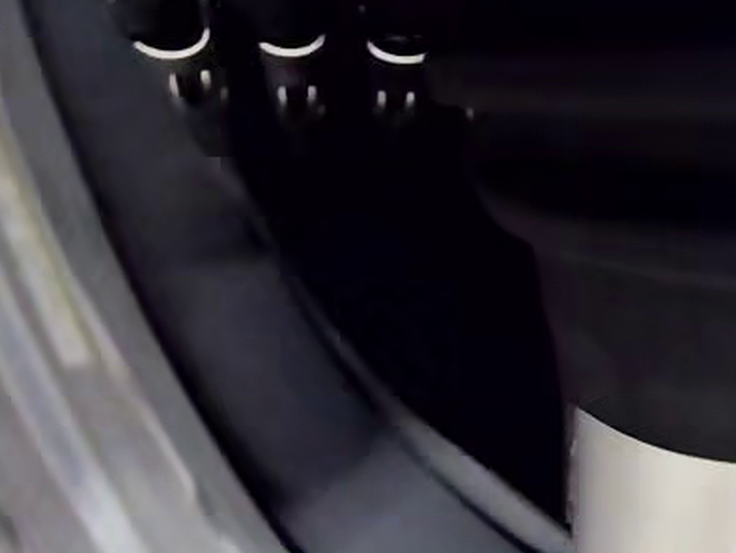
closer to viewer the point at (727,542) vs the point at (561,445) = the point at (727,542)
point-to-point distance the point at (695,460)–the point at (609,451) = 0.4 inches
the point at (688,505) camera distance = 2.8 inches
